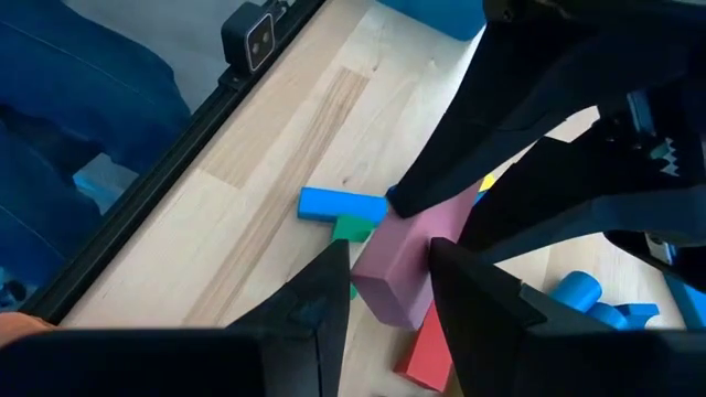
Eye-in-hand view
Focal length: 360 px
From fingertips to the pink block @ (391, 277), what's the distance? 9 mm
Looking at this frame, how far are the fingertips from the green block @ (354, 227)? 179 mm
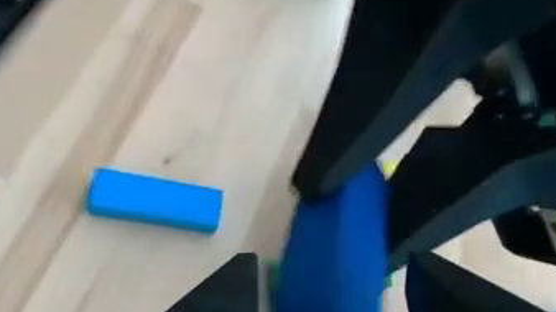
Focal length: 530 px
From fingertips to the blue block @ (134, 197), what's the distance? 215 mm
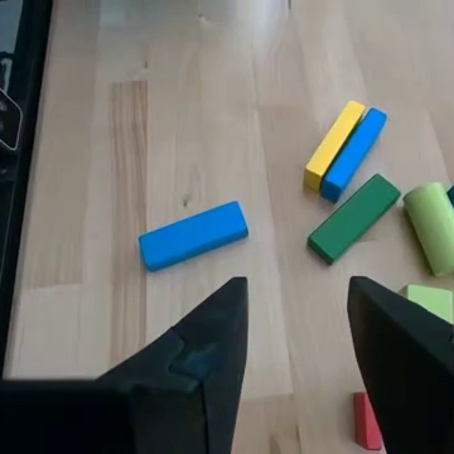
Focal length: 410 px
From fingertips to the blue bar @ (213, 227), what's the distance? 184 mm
